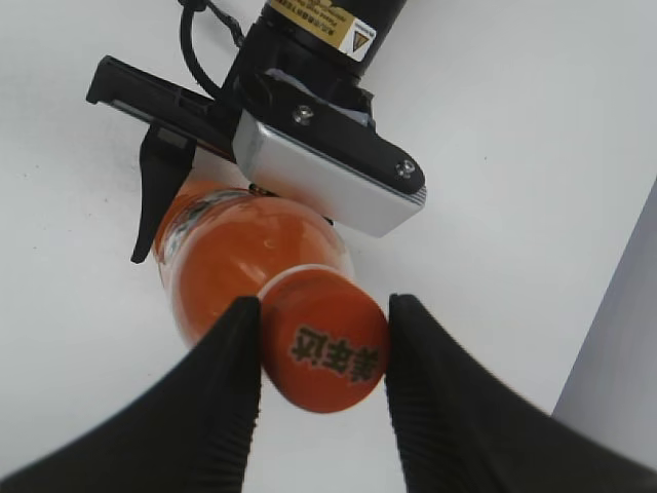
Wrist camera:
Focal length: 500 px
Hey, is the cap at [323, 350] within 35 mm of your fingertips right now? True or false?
true

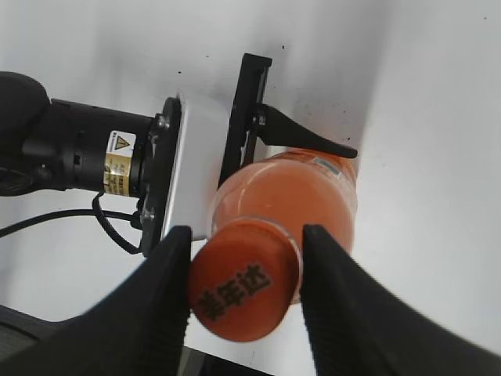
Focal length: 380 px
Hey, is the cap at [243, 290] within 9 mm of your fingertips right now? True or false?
false

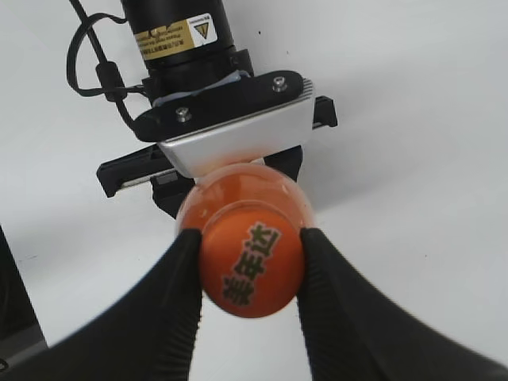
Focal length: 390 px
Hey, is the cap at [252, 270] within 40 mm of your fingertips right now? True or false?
true

